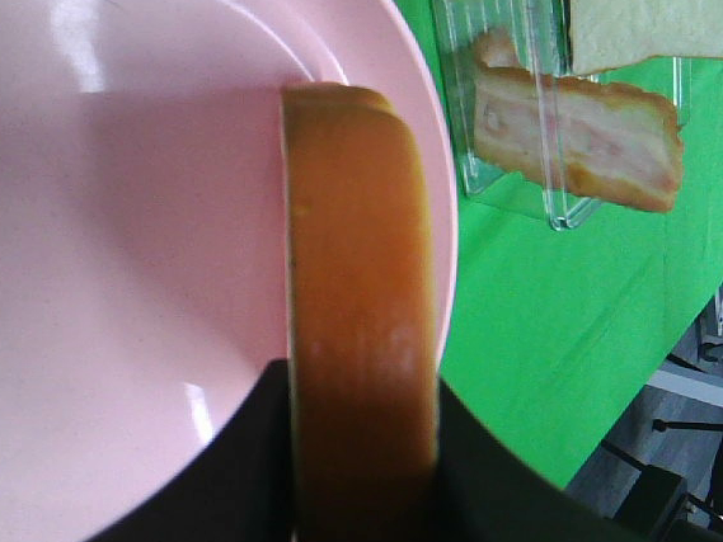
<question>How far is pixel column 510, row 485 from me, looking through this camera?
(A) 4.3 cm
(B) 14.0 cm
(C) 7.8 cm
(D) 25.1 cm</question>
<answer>C</answer>
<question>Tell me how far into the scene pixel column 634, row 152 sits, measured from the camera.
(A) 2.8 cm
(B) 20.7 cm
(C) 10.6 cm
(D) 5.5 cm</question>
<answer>B</answer>
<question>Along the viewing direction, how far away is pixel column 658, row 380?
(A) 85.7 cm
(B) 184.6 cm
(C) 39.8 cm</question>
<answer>B</answer>
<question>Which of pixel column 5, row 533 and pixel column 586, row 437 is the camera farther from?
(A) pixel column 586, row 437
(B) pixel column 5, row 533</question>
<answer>A</answer>
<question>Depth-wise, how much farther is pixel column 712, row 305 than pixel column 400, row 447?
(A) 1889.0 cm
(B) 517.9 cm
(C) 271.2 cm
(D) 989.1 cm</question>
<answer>C</answer>
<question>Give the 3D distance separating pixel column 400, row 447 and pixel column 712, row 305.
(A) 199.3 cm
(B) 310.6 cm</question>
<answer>B</answer>
